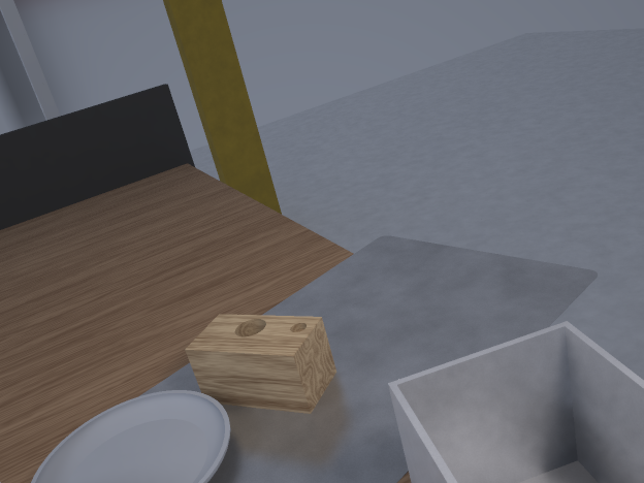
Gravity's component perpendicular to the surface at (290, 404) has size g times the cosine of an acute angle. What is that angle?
90 degrees.
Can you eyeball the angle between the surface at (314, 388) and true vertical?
0 degrees.
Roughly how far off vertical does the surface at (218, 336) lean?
90 degrees.
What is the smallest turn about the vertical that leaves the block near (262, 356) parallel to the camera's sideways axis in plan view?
24 degrees.
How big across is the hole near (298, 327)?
0.012 m.
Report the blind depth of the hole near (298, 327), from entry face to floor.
0.005 m.
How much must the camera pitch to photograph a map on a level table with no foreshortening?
67 degrees.
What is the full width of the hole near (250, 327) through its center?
0.023 m.
